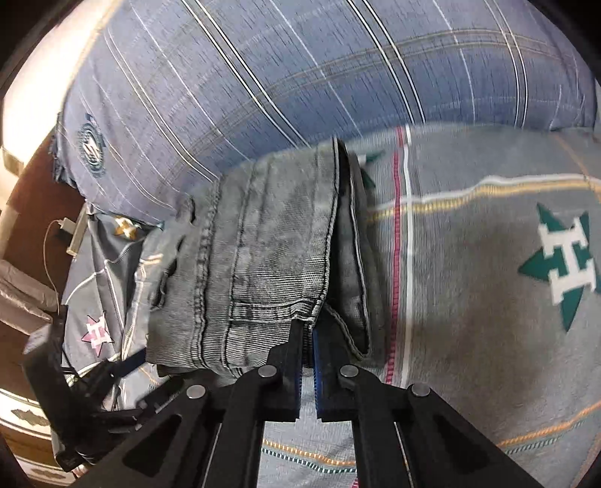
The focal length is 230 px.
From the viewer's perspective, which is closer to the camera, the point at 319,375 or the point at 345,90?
the point at 319,375

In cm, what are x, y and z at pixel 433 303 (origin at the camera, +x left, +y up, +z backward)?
(-8.4, -2.7, -13.2)

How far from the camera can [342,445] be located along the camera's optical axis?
0.400 ft

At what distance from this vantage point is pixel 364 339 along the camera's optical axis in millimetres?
123

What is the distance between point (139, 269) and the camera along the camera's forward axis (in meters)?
0.407

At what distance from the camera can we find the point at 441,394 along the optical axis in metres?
0.107

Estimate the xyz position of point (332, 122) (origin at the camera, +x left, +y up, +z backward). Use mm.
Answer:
(-32, 161, -229)

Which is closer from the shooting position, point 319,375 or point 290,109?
point 319,375

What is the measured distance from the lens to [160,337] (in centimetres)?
15.6

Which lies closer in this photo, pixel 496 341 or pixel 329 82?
pixel 496 341

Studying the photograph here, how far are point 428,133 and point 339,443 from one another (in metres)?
0.296

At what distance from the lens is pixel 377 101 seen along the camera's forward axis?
0.637 feet

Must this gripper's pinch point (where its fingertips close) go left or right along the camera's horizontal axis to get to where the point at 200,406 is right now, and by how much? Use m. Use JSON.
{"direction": "left", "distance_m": 0.033}

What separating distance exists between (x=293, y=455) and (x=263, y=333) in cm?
11.1

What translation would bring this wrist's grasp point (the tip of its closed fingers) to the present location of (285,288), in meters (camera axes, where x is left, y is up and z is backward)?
(0.012, 0.022, 0.000)

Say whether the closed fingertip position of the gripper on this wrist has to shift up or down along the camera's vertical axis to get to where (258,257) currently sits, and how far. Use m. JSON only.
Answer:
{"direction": "up", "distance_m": 0.040}

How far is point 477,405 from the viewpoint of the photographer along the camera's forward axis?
0.092 meters

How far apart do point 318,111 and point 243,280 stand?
0.202 meters

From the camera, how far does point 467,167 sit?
15.6cm

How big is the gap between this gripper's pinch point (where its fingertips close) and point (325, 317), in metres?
0.017

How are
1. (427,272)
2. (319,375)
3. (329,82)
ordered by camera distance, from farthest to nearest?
1. (329,82)
2. (427,272)
3. (319,375)

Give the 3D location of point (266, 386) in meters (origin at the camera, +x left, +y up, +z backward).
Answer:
(0.013, -0.042, -0.070)

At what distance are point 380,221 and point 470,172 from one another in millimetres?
100

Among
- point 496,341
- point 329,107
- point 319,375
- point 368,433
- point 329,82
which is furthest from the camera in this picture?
point 329,107

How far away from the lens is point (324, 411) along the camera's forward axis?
0.062 metres

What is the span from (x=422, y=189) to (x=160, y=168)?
0.379 metres

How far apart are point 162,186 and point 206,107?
185mm
